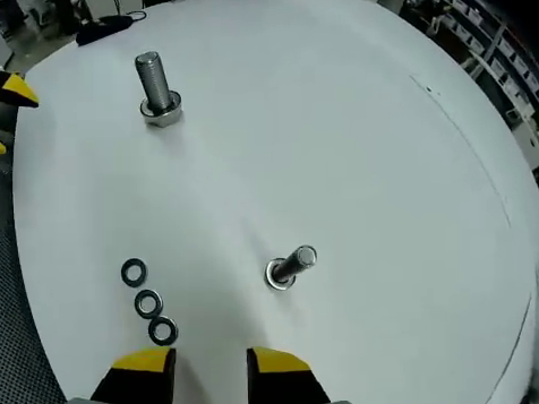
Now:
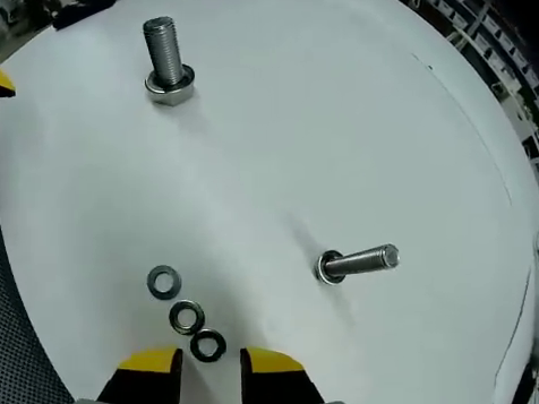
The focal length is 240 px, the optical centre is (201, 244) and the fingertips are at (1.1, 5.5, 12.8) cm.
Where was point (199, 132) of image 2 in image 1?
[182, 151]
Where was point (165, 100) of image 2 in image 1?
[156, 122]
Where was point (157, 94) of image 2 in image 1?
[149, 117]
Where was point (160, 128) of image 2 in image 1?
[151, 146]
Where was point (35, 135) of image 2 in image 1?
[52, 142]
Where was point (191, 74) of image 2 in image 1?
[178, 99]
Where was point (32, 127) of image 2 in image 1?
[49, 135]
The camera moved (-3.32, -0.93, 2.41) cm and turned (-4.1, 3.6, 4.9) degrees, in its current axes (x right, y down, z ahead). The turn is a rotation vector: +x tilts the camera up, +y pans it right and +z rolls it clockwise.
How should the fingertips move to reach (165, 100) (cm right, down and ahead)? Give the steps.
In image 1: (156, 122)
Lens distortion: significant, but it mostly cancels in the depth
Corrected for the turn = (156, 122) rotated by (4.1, -3.6, -4.9) degrees = (126, 103)
Shift in x = 126 - 165 = -39 px
Pixels from centre = 126 - 201 = -75 px
Depth = (focal length * move right - pixels from centre * move ahead) / shift = (240 * (-3.32) - (-75) * 2.41) / (-39) = (-796.8 - (-180.75)) / (-39) = -616.05 / (-39) = 15.8 cm
Right of the camera ~ -2.7 cm
Down from the camera ~ -11.1 cm
From the fingertips = (right, down, depth) - fingertips = (-2.7, -11.1, 15.8) - (1.1, 5.5, 12.8) = (-3.8, -16.6, 3.0) cm
If I closed now, would that point be between the fingertips? no
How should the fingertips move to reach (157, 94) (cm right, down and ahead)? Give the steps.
In image 1: (149, 117)
Lens distortion: significant, but it mostly cancels in the depth
Corrected for the turn = (149, 117) rotated by (4.1, -3.6, -4.9) degrees = (118, 98)
Shift in x = 118 - 157 = -39 px
Pixels from centre = 118 - 201 = -83 px
Depth = (focal length * move right - pixels from centre * move ahead) / shift = (240 * (-3.32) - (-83) * 2.41) / (-39) = (-796.8 - (-200.03)) / (-39) = -596.77 / (-39) = 15.3 cm
Right of the camera ~ -3.3 cm
Down from the camera ~ -11.4 cm
From the fingertips = (right, down, depth) - fingertips = (-3.3, -11.4, 15.3) - (1.1, 5.5, 12.8) = (-4.4, -16.9, 2.5) cm
If I closed now, would that point be between the fingertips? no
